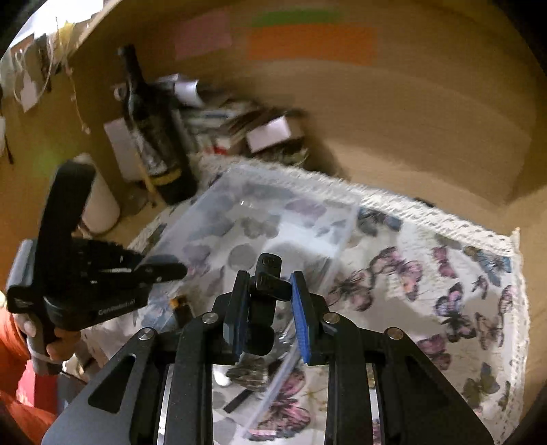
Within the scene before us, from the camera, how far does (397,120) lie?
0.251 meters

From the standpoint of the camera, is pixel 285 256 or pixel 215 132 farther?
pixel 215 132

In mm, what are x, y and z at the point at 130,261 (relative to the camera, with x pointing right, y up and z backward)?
(-135, -34, -174)

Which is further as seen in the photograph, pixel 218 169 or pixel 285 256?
pixel 218 169

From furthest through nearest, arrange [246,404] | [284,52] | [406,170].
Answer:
[406,170]
[284,52]
[246,404]

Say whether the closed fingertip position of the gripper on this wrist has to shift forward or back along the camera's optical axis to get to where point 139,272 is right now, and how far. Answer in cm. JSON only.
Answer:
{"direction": "forward", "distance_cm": 2.2}

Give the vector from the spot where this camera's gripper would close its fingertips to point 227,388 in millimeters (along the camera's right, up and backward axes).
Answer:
(-39, -116, -24)

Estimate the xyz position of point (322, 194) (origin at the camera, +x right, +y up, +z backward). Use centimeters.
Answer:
(8.0, 4.6, -29.5)

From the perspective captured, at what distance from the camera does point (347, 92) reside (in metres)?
0.261

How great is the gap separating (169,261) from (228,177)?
0.409 ft

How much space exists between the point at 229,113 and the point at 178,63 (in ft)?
0.777

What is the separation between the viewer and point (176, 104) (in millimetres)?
270

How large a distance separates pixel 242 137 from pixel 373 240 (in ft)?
0.825

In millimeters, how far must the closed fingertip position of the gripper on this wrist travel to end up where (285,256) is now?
123

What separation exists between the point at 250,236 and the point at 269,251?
1.41 inches

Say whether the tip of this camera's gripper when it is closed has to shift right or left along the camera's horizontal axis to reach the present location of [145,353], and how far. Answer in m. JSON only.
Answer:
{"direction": "left", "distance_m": 0.044}

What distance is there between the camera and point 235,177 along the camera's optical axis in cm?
27.0

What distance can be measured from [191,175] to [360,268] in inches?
12.13

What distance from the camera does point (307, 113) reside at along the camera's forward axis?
1.044ft

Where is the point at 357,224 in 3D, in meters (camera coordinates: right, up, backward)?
(0.124, 0.003, -0.271)

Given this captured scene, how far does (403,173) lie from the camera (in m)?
0.305

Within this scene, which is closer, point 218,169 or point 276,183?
point 276,183

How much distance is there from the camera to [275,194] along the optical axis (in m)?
0.312

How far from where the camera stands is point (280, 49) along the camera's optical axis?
248mm

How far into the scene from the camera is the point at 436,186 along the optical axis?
280 mm

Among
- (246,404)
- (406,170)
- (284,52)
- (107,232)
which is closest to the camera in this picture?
(246,404)

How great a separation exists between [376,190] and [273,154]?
0.551 feet
